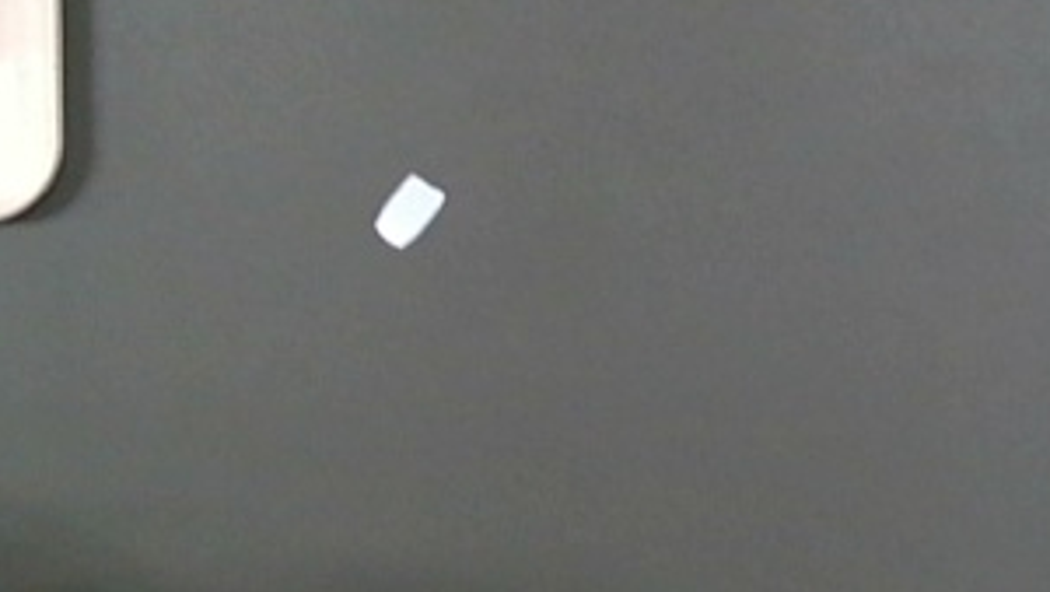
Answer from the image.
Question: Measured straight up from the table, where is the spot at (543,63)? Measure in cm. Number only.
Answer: 0.0

